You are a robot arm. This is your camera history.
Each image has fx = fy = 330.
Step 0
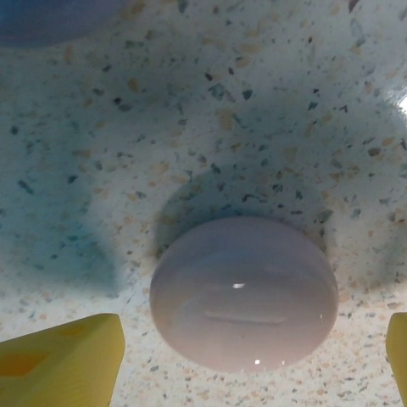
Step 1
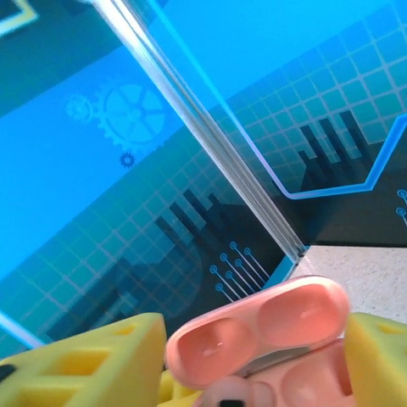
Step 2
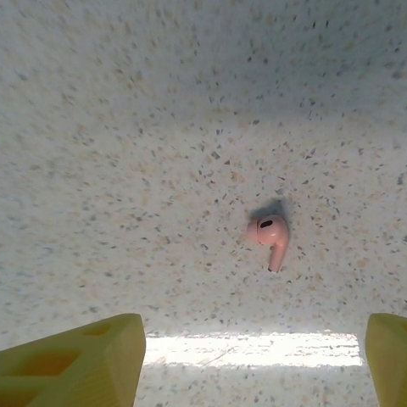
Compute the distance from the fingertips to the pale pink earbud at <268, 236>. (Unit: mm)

81 mm

